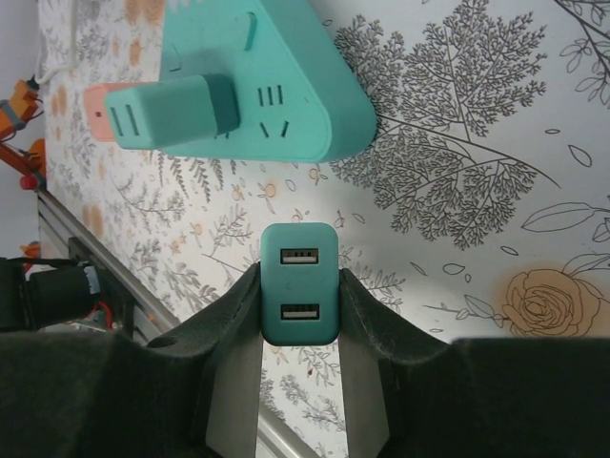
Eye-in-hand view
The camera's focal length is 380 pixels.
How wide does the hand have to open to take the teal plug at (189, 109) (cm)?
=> 2.5 cm
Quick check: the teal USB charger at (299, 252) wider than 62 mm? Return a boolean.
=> false
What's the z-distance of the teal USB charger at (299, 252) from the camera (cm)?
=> 12.2 cm
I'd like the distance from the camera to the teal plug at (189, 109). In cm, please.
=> 15.9 cm
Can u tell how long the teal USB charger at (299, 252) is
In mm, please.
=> 39 mm
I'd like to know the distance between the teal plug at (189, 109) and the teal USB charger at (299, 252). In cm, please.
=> 8.4 cm
